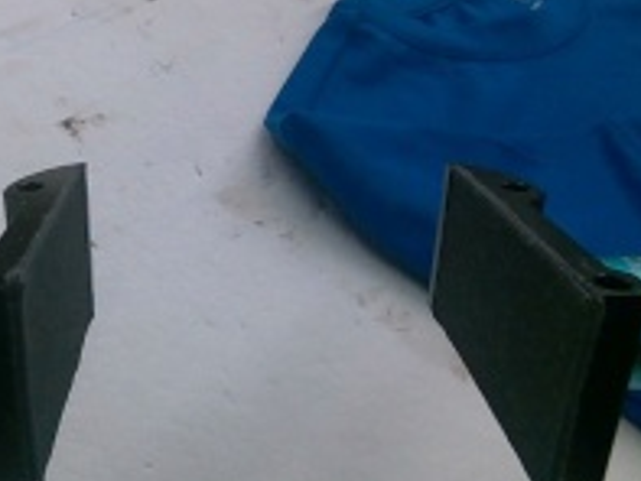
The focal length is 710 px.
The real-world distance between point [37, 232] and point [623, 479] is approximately 13.1 centimeters.
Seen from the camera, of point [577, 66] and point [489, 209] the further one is point [577, 66].
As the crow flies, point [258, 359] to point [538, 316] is 8.1 centimeters.
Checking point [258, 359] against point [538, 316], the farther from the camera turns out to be point [258, 359].
